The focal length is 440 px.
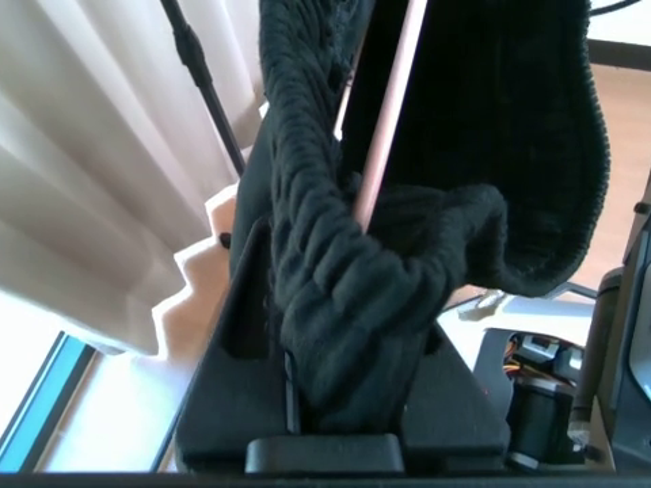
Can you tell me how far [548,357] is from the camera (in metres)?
1.018

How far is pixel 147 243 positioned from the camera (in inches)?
40.26

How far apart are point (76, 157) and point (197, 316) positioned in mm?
672

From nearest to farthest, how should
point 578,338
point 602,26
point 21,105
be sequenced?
point 21,105
point 578,338
point 602,26

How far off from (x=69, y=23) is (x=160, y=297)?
2.609 ft

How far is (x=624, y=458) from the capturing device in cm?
33.1

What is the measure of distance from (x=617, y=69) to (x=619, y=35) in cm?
11.8

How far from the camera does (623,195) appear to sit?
1381 mm

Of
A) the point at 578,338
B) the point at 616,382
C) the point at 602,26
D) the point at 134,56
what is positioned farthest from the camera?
the point at 602,26

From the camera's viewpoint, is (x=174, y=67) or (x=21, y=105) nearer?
(x=21, y=105)

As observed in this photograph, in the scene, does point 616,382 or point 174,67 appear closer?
point 616,382

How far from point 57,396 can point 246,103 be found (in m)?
0.970

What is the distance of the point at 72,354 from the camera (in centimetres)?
122.5

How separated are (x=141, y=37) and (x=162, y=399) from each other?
0.916 meters

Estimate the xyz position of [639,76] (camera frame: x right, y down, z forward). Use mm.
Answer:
(1011, -544, 1545)

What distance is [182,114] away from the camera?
2.998ft

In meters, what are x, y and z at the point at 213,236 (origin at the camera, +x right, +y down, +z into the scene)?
(-0.345, -0.022, 1.333)

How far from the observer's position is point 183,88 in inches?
34.56

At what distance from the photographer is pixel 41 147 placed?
2.115 ft

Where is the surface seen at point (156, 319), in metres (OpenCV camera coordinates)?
(-0.508, 0.227, 1.287)

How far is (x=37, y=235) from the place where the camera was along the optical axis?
2.427ft

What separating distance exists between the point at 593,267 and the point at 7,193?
1.366 meters

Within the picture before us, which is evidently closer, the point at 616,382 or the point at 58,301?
the point at 616,382
